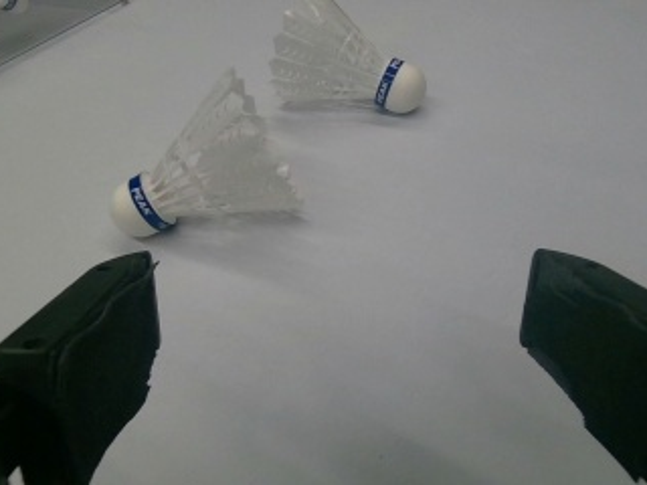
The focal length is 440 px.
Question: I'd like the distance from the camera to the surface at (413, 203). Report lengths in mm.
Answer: Looks like 196 millimetres.

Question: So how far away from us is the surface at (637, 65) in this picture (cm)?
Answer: Around 26.2 centimetres.

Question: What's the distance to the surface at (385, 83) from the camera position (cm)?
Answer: Somewhere near 23.0 centimetres.

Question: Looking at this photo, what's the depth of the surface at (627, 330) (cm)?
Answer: About 7.0 centimetres from the camera.

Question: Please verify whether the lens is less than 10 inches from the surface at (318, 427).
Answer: yes

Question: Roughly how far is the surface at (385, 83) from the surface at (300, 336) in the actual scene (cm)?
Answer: I'd say 14.4 centimetres.

